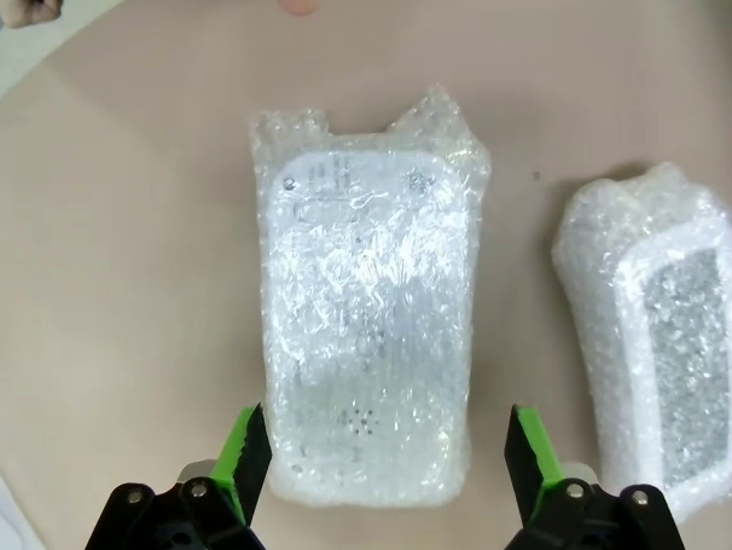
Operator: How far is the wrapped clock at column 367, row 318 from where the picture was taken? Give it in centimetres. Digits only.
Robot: 15.2
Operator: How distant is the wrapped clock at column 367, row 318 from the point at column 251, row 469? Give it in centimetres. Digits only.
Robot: 6.4
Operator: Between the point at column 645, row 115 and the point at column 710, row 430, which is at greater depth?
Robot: point at column 645, row 115
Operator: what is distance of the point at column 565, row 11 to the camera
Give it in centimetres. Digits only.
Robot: 17.3
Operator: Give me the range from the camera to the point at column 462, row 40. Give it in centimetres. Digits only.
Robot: 18.2
